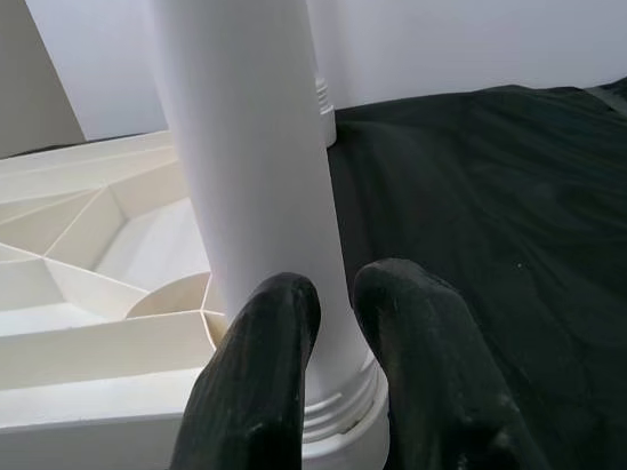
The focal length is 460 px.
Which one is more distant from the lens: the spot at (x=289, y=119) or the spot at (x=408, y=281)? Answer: The spot at (x=289, y=119).
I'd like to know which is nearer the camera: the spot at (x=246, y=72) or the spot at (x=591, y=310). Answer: The spot at (x=246, y=72) is nearer.
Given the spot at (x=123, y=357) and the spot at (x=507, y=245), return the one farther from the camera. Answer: The spot at (x=507, y=245) is the more distant one.
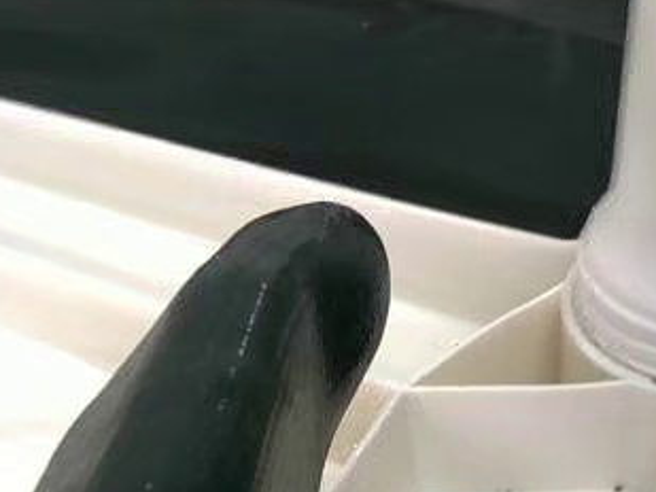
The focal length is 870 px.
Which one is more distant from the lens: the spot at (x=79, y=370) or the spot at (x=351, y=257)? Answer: The spot at (x=79, y=370).
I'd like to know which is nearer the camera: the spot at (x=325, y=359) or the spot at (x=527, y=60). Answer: The spot at (x=325, y=359) is nearer.
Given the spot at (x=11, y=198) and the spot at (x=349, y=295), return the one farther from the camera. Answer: The spot at (x=11, y=198) is the more distant one.
